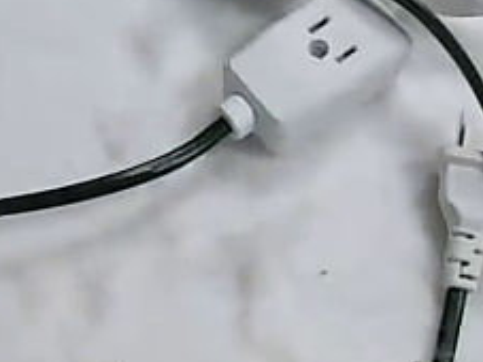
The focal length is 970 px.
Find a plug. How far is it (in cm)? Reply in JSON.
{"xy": [335, 52], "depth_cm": 24.9}
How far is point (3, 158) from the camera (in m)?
0.250
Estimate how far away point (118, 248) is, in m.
0.241
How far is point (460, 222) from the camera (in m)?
0.243
